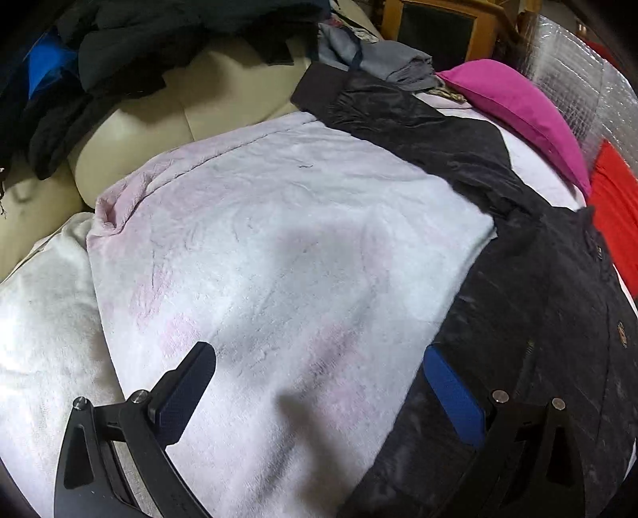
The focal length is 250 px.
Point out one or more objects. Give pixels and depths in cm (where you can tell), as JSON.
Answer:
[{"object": "cream sofa", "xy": [160, 120], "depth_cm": 24.3}, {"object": "dark cuff", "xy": [315, 86], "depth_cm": 33.1}, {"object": "pale pink-white blanket", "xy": [279, 247], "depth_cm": 19.1}, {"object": "dark quilted jacket", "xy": [550, 303]}, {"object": "pink cushion", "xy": [522, 104]}, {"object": "red cushion", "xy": [618, 207]}]

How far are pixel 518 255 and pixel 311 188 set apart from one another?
0.214 metres

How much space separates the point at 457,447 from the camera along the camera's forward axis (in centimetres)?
8.8

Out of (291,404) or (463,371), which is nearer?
(463,371)

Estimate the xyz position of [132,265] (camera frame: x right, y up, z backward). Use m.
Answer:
(-0.186, 0.006, -0.194)

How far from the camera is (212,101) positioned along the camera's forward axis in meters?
0.280

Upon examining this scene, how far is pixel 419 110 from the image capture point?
0.306m

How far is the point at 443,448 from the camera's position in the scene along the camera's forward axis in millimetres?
88

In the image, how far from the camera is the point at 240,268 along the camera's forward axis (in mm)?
180

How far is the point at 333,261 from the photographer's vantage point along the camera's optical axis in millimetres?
183

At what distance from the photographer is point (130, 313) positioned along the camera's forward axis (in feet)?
0.545

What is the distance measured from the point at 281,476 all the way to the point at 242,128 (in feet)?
1.370

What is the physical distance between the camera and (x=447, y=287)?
170 millimetres

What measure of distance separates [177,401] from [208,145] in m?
0.330

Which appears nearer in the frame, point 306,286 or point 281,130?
point 306,286

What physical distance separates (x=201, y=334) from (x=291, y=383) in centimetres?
7.0

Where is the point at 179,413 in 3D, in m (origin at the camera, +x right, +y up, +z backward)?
(-0.049, -0.051, -0.066)

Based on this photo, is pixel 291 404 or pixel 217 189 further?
pixel 217 189
